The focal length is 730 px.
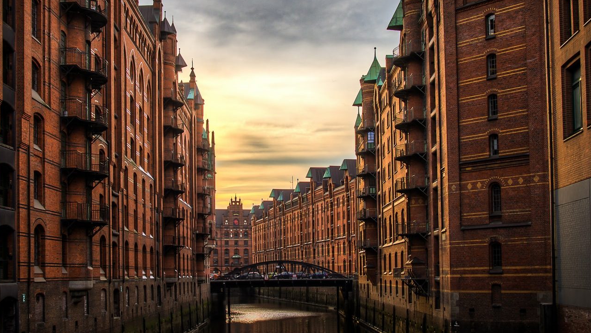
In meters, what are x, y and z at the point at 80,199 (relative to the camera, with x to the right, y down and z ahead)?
(-8.51, 1.32, 28.60)

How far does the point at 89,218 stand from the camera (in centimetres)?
2905

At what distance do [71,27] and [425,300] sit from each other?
22.8m

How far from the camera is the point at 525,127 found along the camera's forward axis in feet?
105

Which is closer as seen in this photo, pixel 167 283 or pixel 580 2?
pixel 580 2

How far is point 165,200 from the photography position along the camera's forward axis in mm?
50830

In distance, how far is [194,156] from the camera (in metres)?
67.7

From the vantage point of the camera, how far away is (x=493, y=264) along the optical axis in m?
32.4

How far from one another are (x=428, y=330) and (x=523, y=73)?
1408cm

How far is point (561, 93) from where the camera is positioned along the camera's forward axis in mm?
22909

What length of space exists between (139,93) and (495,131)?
68.6ft

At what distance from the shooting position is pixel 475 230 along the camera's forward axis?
108 feet

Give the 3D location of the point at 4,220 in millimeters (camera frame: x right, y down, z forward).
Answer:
(-9037, 1672, 22361)

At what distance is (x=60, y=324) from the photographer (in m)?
25.8

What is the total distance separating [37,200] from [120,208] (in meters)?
11.1

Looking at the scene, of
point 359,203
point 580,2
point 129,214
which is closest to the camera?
point 580,2

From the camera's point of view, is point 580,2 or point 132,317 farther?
point 132,317

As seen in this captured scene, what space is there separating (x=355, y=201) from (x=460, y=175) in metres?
46.0

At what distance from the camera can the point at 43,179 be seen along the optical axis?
25596mm

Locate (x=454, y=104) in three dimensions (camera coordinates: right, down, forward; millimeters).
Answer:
(7367, -2877, 33913)

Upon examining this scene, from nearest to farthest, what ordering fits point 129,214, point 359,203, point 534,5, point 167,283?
point 534,5 → point 129,214 → point 167,283 → point 359,203

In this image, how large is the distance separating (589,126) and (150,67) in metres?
32.1
